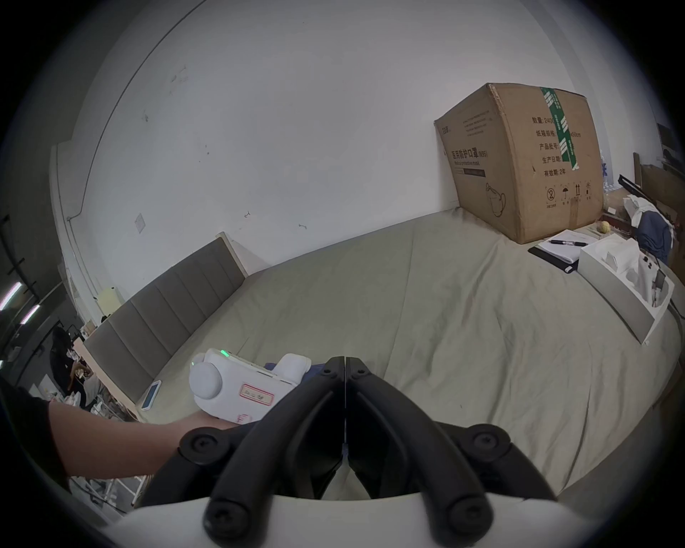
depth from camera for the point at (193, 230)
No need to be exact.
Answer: Around 135 cm.
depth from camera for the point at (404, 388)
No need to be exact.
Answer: Around 29 cm.
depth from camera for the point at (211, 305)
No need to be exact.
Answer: Around 104 cm.
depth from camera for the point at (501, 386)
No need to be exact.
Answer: Around 21 cm.
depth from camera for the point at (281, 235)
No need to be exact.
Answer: Around 127 cm.
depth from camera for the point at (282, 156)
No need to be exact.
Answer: Around 102 cm.
